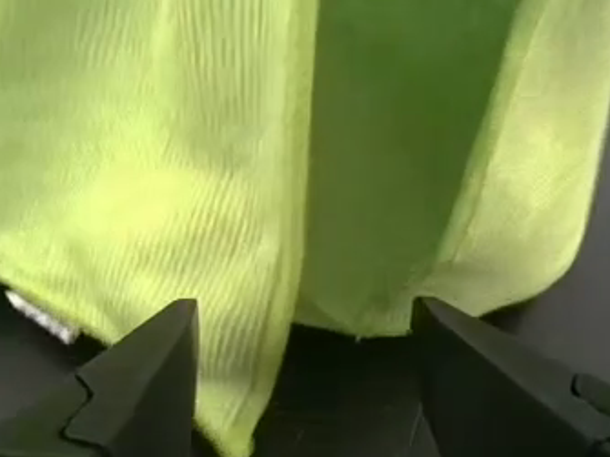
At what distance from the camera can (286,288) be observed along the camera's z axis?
0.130 metres

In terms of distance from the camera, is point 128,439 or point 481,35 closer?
point 128,439

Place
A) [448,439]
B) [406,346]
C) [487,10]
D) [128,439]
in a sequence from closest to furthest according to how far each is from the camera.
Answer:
[128,439] < [448,439] < [487,10] < [406,346]

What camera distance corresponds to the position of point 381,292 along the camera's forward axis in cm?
15.3

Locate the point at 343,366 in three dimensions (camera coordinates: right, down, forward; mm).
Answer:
(11, 40, 173)

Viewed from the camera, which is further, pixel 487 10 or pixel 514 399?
pixel 487 10

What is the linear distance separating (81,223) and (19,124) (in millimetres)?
33

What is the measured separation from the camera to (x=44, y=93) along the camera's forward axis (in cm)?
15.9

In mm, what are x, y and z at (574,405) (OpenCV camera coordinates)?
(30, 20, 68)

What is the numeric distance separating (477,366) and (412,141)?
0.211ft

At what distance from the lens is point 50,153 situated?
16.2 centimetres

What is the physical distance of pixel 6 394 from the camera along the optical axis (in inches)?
5.91

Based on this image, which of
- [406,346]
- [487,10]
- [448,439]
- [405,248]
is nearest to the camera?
[448,439]

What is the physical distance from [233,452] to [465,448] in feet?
0.223

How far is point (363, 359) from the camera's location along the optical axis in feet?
0.575

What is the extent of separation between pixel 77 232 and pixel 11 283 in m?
0.023

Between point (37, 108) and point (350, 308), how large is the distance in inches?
4.06

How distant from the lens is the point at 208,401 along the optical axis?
13.9 cm

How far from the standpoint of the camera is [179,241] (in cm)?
14.6

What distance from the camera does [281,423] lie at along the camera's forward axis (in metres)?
0.158

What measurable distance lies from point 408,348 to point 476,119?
7.8 centimetres

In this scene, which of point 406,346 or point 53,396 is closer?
point 53,396

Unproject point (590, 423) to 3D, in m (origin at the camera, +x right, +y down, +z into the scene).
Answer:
(0.030, 0.020, 0.064)
